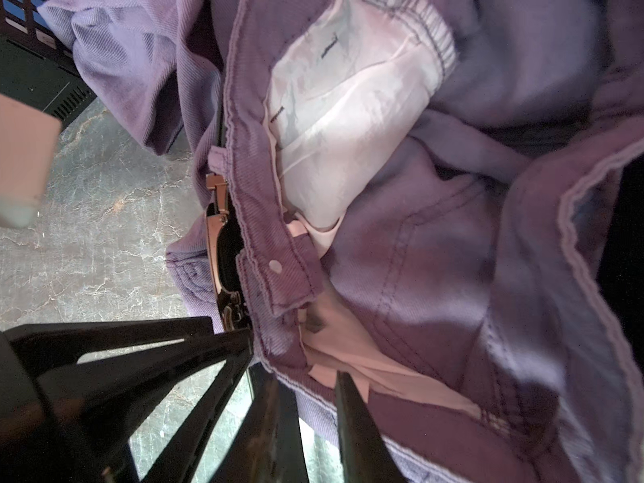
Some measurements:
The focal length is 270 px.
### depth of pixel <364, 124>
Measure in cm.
13.9

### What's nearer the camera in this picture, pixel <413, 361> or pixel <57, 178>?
pixel <413, 361>

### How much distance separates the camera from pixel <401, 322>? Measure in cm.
16.6

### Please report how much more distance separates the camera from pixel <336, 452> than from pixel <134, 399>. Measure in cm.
9.4

